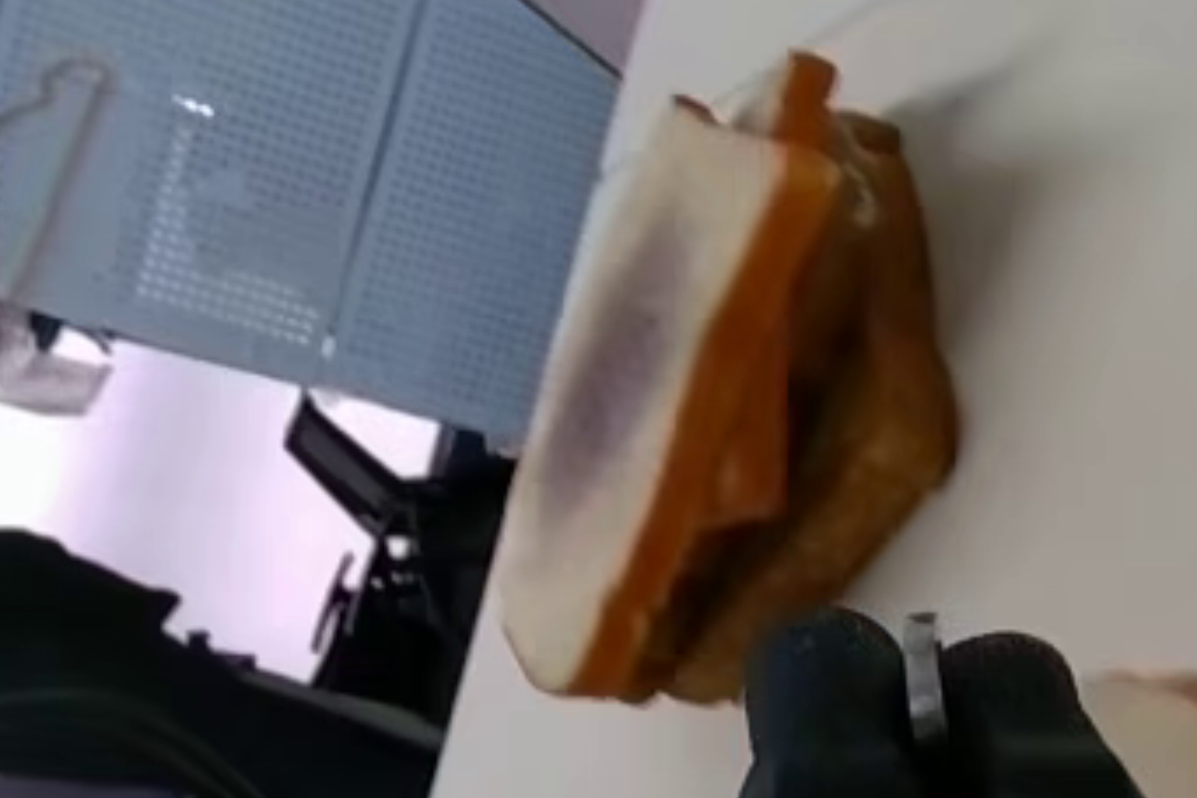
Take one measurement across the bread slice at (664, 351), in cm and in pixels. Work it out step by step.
Actual span ~ 13.5 cm
Edge pixels: (532, 680), (751, 138)
Span in the image = sqrt((751 - 532)**2 + (680 - 138)**2) = 585 px
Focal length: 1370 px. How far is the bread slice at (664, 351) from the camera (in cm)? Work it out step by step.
Depth = focal length * actual span / span in the image = 1370 * 13.5 / 585 = 31.6 cm
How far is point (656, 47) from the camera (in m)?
0.67
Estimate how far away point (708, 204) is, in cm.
28.8
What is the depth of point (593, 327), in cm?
33.5
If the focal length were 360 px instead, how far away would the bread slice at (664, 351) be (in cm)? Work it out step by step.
Depth = focal length * actual span / span in the image = 360 * 13.5 / 585 = 8.3 cm
